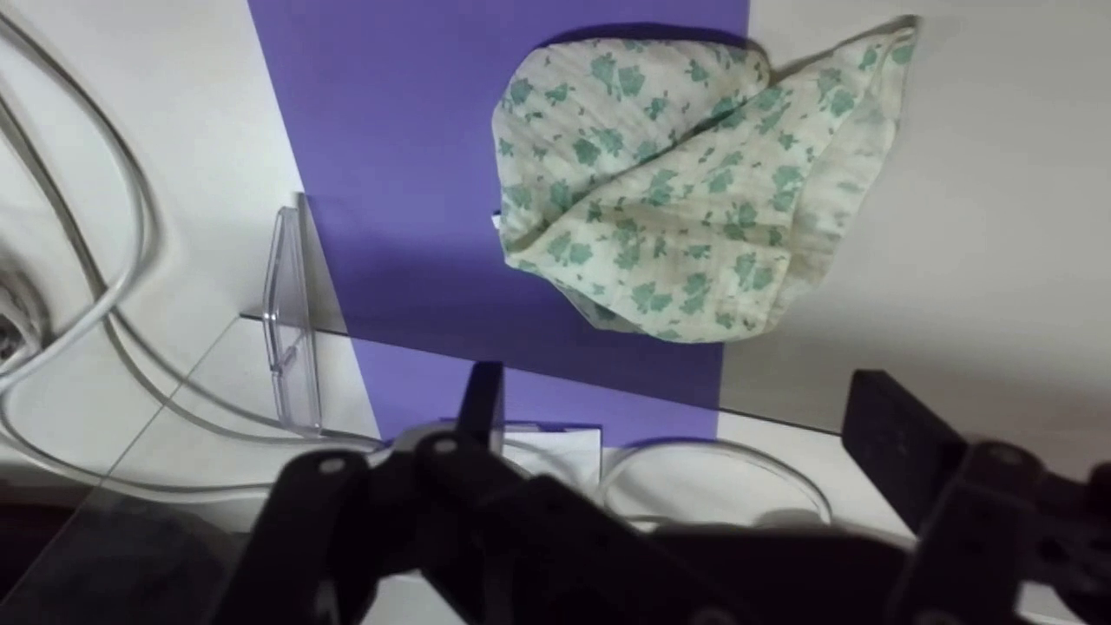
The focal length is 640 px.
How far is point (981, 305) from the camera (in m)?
0.396
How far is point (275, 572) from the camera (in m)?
0.084
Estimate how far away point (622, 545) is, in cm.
8.4
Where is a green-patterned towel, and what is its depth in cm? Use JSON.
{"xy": [688, 172], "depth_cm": 32.7}
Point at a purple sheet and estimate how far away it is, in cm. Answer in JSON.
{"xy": [391, 68], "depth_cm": 34.6}
